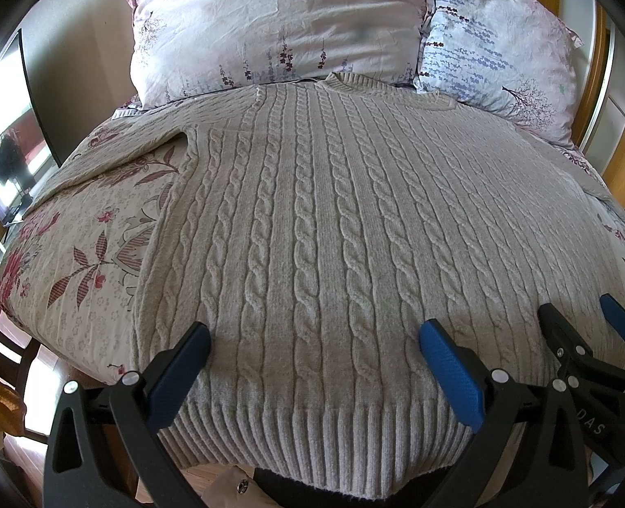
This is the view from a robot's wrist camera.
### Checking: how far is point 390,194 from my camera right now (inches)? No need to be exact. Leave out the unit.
6

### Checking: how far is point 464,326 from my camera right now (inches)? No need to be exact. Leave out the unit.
4

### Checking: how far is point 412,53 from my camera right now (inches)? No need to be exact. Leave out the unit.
12

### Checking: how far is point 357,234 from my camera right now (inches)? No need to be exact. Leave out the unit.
6

